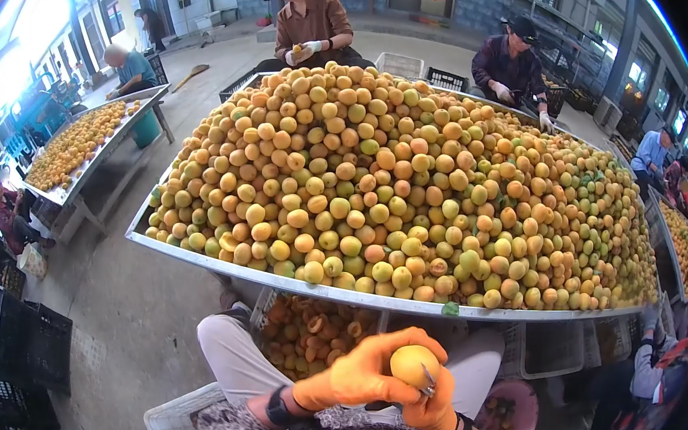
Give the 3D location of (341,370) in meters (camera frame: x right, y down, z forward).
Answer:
(-0.001, 0.159, 0.224)

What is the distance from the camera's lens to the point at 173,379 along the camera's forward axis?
0.666m

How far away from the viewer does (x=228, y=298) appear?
33.28 inches

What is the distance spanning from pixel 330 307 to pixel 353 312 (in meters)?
0.074

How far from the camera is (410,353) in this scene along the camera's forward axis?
196 millimetres

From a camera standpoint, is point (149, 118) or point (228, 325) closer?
point (228, 325)

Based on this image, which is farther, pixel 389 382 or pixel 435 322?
pixel 435 322

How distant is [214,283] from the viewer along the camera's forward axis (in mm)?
930

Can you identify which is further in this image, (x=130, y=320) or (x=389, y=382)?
(x=130, y=320)

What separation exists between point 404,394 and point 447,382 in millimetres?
88

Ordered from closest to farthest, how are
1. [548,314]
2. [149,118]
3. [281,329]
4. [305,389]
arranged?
1. [305,389]
2. [548,314]
3. [281,329]
4. [149,118]

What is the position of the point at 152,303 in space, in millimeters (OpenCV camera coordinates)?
(-830, 381, 820)

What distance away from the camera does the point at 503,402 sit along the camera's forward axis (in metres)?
0.582

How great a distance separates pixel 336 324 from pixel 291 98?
63.4cm

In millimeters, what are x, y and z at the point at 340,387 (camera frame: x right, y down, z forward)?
(-2, 170, 208)

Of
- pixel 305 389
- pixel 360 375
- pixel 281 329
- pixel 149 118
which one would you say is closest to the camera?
pixel 360 375

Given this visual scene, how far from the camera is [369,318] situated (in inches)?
28.13

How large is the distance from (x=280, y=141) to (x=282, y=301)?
466mm

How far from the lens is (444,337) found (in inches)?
29.85

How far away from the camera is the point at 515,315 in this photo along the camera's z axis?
44.0 centimetres

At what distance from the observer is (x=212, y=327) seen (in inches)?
17.41

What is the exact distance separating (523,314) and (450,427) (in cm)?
34.2

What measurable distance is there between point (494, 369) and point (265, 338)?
2.033 ft
